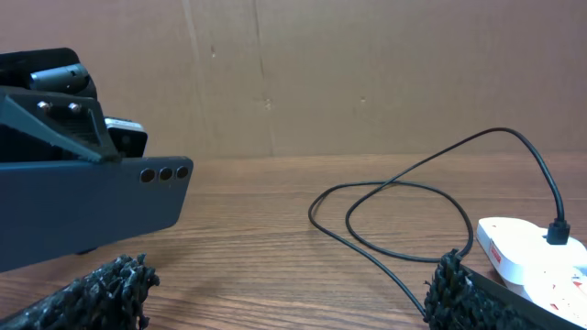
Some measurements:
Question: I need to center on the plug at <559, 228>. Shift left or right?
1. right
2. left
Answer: 1. right

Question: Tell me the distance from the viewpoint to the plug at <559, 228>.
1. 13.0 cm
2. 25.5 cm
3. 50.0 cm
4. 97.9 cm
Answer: 2. 25.5 cm

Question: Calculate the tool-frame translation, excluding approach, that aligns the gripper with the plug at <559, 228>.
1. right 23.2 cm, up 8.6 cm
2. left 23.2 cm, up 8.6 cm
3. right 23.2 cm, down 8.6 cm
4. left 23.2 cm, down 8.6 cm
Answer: 3. right 23.2 cm, down 8.6 cm

